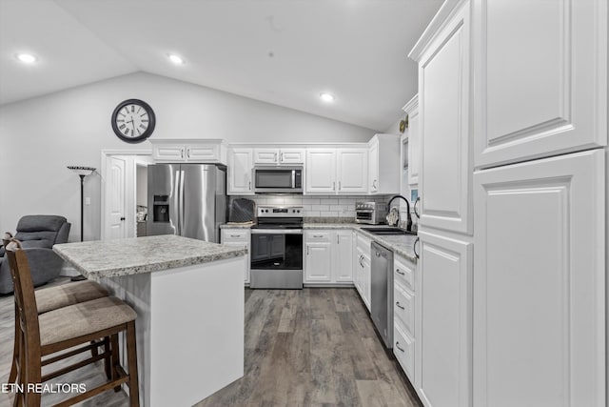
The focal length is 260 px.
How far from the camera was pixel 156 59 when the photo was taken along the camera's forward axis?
3793 millimetres

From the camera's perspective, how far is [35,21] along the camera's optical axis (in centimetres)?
302

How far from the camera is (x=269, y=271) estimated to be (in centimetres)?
377

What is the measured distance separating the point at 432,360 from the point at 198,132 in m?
4.38

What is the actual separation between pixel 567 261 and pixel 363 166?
3.49 m

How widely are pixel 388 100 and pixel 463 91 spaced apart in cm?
223

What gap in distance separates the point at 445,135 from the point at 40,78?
5.61 m

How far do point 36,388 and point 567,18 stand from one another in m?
2.26

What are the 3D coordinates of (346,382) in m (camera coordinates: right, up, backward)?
(0.29, -1.23, -1.81)

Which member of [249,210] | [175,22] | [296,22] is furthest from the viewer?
[249,210]

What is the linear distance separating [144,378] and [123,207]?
417 centimetres

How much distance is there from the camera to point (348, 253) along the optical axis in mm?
3791

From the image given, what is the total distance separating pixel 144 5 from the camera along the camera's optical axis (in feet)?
8.63

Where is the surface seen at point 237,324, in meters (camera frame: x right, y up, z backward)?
(-0.45, -0.81, -1.76)

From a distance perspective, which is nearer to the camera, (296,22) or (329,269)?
(296,22)

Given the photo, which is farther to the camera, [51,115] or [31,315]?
[51,115]

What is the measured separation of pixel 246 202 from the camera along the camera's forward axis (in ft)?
14.3

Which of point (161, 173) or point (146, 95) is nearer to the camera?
point (161, 173)

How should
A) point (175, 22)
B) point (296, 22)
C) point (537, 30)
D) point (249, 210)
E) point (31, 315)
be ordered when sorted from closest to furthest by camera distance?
point (537, 30)
point (31, 315)
point (296, 22)
point (175, 22)
point (249, 210)

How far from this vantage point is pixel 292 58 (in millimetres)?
2811

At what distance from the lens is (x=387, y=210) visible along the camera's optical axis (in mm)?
3920

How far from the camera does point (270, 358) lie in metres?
2.07

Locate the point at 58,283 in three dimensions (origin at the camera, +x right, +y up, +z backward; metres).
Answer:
(-3.71, -1.21, -3.97)
